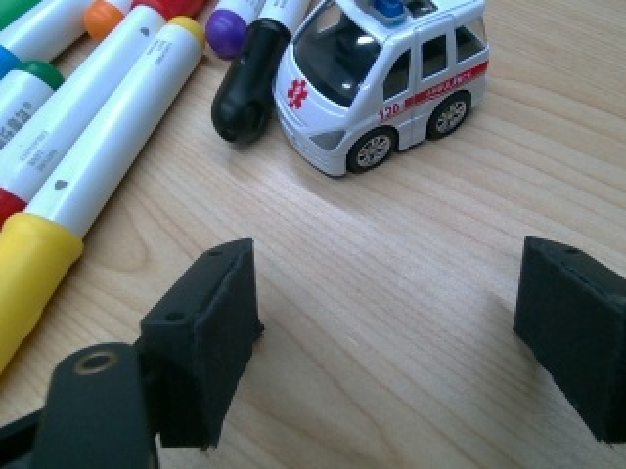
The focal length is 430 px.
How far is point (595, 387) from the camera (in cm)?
6.6
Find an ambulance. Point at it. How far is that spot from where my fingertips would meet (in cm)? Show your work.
Where the fingertips would meet: at (385, 259), depth ≈ 11.2 cm
Ambulance: at (382, 73), depth ≈ 10.6 cm
Ahead = object depth - fingertip depth = 10.6 - 11.2 = -0.6 cm
Right of the fingertips ≈ -0.1 cm
Down from the fingertips ≈ -4.7 cm
Straight-line distance = sqrt(ahead^2 + right^2 + down^2) = sqrt((-0.6)^2 + (-0.1)^2 + (-4.7)^2) = 4.7 cm
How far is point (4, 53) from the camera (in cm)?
13.6
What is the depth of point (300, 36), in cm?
12.1
